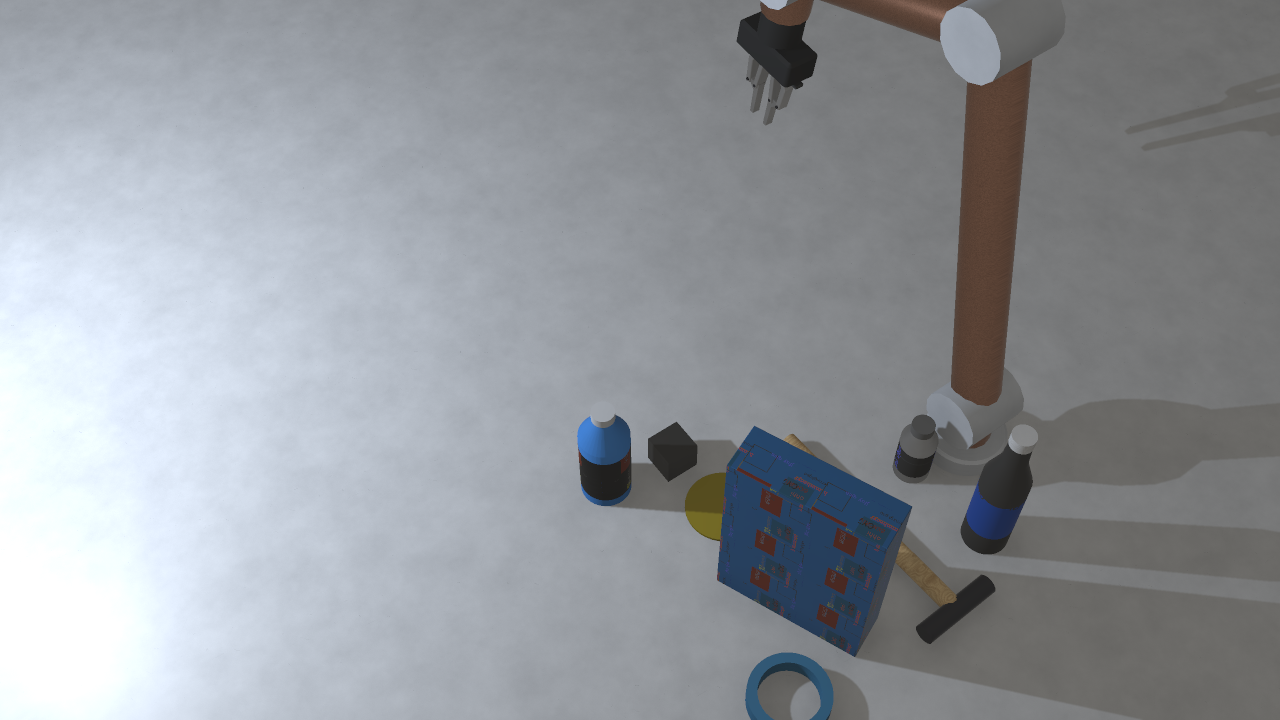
Question: Check which of the bottle at (916, 450) and pixel (1175, 239) is farther from the camera.
Answer: pixel (1175, 239)

Question: Estimate how far the bottle at (916, 450) lies from pixel (1014, 433) in the physical scene.
Answer: 0.19 metres

Question: Where along the depth axis is pixel (709, 478), counting from the camera?
Answer: 1.77 metres

Question: What's the distance from my viewpoint to pixel (1148, 671)?
Answer: 1.62 metres

Question: What is the distance between pixel (1153, 452) and pixel (1175, 239), measured point to point?
Answer: 0.39 metres

Question: Of pixel (1153, 452) and pixel (812, 537), which is a longer way from the camera?
Answer: pixel (1153, 452)

Question: Between pixel (1014, 433) and pixel (1119, 363), which is at greater depth?
Answer: pixel (1119, 363)

